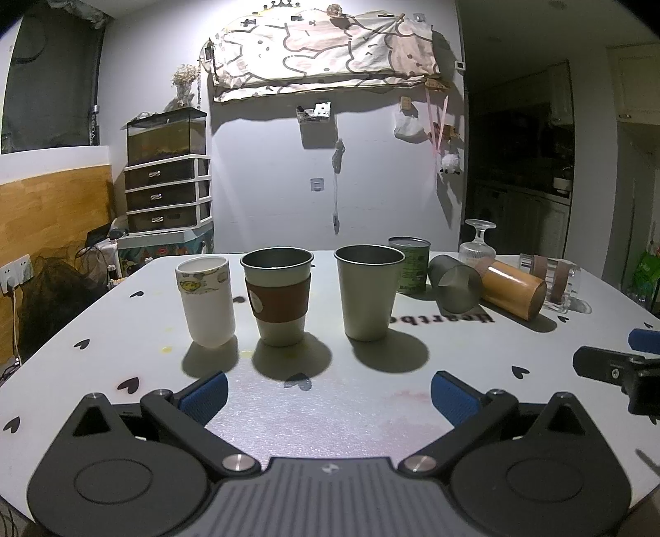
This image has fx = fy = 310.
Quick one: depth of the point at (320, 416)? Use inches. I'd estimate 10.0 in.
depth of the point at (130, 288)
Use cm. Estimated at 52.1 cm.
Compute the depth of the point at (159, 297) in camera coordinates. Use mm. Roughly 483 mm.
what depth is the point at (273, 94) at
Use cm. Maybe 100.0 cm.
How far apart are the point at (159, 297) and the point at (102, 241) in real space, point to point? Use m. Around 0.885 m, point to point.
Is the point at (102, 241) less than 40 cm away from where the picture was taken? No.
